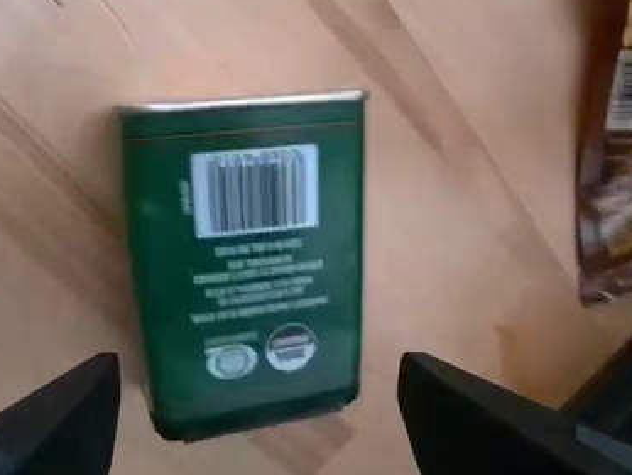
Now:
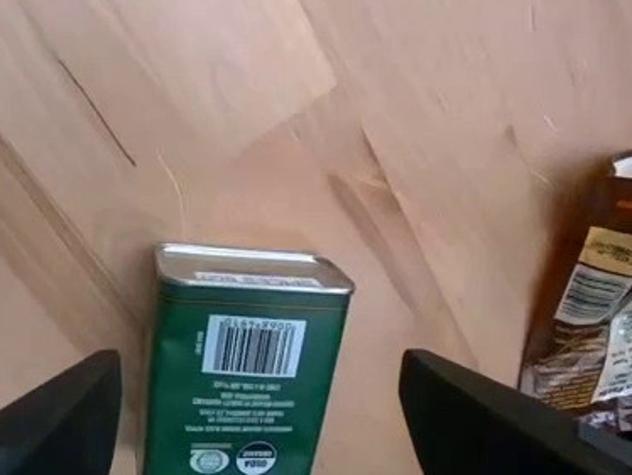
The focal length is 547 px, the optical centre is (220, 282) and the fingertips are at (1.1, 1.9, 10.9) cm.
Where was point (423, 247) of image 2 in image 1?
[434, 66]
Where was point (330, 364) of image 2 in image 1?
[357, 201]
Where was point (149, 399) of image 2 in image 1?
[138, 291]
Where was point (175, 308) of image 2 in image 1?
[146, 153]
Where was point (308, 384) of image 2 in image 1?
[335, 233]
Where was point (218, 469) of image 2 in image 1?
[245, 370]
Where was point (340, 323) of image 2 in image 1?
[359, 142]
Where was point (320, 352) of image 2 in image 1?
[341, 186]
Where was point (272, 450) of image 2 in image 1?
[309, 333]
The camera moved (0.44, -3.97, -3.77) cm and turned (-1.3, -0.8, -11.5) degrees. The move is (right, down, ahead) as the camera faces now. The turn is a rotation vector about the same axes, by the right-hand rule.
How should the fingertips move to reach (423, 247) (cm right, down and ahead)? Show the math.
Match in image 1: (434, 66)
Lens distortion: small
Corrected for the turn = (434, 66) rotated by (1.3, 0.8, 11.5) degrees = (485, 99)
Parallax in y = 99 - 247 = -148 px
Pixels from centre = 99 - 282 = -183 px
Depth = (focal length * move down - pixels from centre * move ahead) / parallax = (547 * (-3.97) - (-183) * (-3.77)) / (-148) = (-2171.59 - 689.91) / (-148) = -2861.5 / (-148) = 19.3 cm
Right of the camera = (x - centre x) * depth / focal length = (423 - 220) * 19.3 / 547 = 7.2 cm
Down from the camera = (y - centre y) * depth / focal length = (247 - 282) * 19.3 / 547 = -1.2 cm
From the fingertips = (right, down, depth) - fingertips = (7.2, -1.2, 19.3) - (1.1, 1.9, 10.9) = (6.1, -3.1, 8.4) cm
Is that point where the fingertips would close? no
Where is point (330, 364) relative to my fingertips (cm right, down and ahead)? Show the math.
Match in image 1: (357, 201)
Lens distortion: small
Corrected for the turn = (357, 201) rotated by (1.3, 0.8, 11.5) degrees = (380, 218)
Parallax in y = 218 - 364 = -146 px
Pixels from centre = 218 - 282 = -64 px
Depth = (focal length * move down - pixels from centre * move ahead) / parallax = (547 * (-3.97) - (-64) * (-3.77)) / (-146) = (-2171.59 - 241.28) / (-146) = -2412.87 / (-146) = 16.5 cm
Right of the camera = (x - centre x) * depth / focal length = (330 - 220) * 16.5 / 547 = 3.3 cm
Down from the camera = (y - centre y) * depth / focal length = (364 - 282) * 16.5 / 547 = 2.5 cm
From the fingertips = (right, down, depth) - fingertips = (3.3, 2.5, 16.5) - (1.1, 1.9, 10.9) = (2.2, 0.6, 5.6) cm
Is that point where the fingertips would close? no
